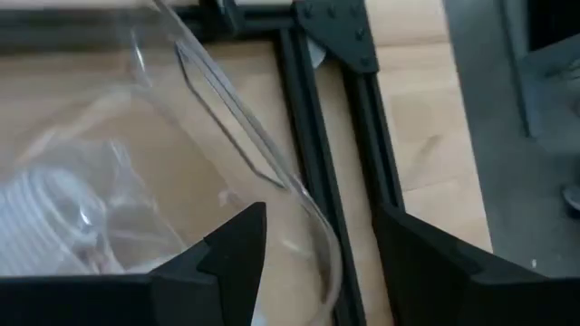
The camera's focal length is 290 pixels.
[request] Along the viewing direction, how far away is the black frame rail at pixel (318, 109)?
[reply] 22.0 cm.
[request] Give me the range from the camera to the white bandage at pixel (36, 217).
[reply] 17.1 cm.
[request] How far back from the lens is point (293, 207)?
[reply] 22.5 cm.
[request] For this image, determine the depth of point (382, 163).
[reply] 23.8 cm.
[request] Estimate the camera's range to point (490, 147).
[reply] 131.8 cm.
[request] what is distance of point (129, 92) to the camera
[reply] 19.0 cm.
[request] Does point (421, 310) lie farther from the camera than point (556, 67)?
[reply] Nope.
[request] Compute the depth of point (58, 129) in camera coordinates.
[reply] 17.6 cm.
